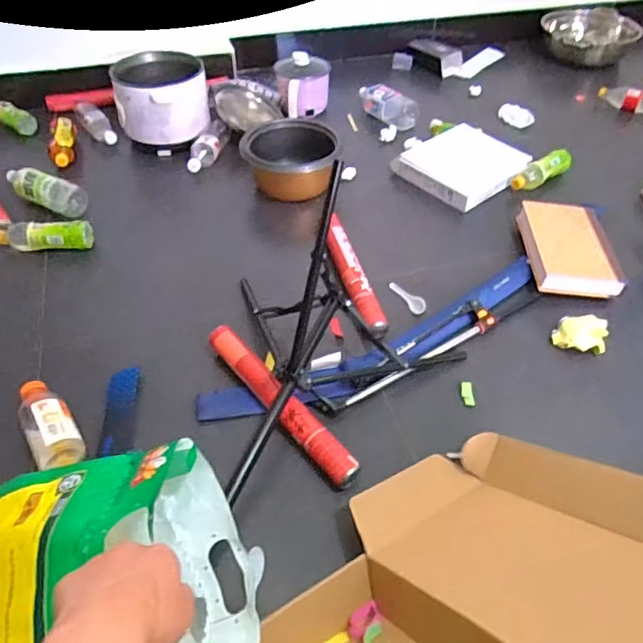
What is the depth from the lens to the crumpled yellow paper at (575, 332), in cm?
105.6
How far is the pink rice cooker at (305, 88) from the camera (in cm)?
168.8
